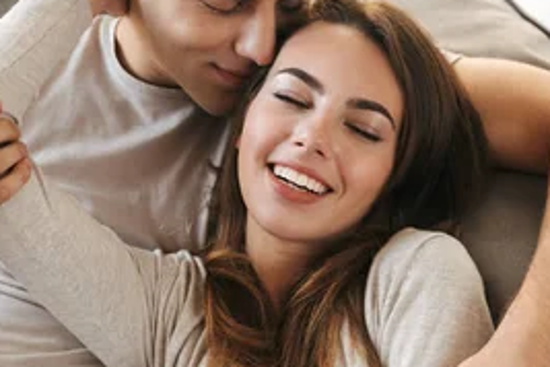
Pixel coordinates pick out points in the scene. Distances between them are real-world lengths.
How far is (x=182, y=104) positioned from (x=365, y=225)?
0.31 meters

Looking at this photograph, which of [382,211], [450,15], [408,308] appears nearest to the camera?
[408,308]

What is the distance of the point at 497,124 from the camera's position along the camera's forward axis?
4.34 ft

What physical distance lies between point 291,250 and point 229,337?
14 cm

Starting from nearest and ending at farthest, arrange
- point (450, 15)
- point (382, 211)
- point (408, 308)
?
point (408, 308)
point (382, 211)
point (450, 15)

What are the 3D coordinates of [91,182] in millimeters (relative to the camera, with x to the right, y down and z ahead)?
(-221, -1, 1387)

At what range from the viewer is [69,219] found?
3.92 feet

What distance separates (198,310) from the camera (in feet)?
4.14

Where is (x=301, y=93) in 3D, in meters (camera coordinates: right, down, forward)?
(0.03, -0.10, 1.27)

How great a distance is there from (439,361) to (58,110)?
2.05ft

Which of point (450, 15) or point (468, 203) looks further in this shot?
point (450, 15)

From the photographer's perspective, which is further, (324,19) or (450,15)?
(450,15)

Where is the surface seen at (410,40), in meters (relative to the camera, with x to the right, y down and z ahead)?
(0.16, -0.16, 1.29)

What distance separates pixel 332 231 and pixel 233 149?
0.63 feet

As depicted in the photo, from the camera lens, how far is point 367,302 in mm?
1177

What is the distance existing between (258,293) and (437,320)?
26 cm

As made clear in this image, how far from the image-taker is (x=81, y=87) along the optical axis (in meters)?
1.46

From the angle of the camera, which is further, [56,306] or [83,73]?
[83,73]

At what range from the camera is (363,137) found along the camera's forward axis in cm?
125

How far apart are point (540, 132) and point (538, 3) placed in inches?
65.7

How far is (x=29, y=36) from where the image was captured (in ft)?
4.20

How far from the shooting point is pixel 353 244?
49.8 inches

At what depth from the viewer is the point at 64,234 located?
1181mm
